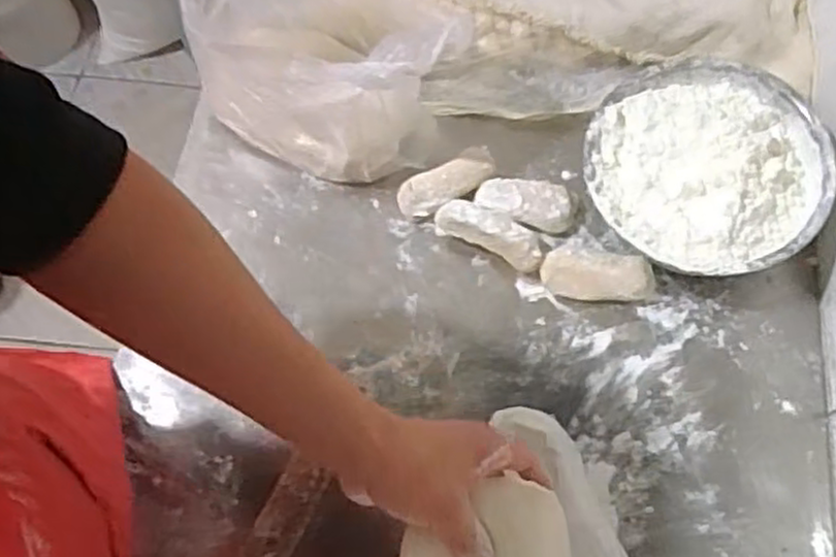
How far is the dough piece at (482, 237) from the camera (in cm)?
67.8
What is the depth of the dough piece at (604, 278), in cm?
66.2
